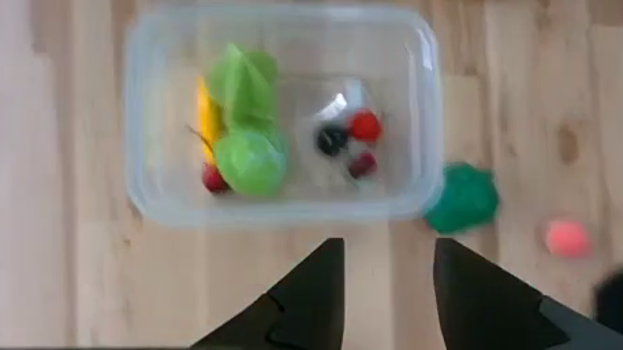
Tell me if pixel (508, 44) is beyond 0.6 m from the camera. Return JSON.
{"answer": false}
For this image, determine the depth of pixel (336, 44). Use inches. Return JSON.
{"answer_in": 13.3}
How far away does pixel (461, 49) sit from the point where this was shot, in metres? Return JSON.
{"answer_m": 0.341}
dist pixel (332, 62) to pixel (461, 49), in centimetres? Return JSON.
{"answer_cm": 10.3}
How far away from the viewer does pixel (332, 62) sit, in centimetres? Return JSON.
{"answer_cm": 33.8}
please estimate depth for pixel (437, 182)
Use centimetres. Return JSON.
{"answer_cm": 25.0}
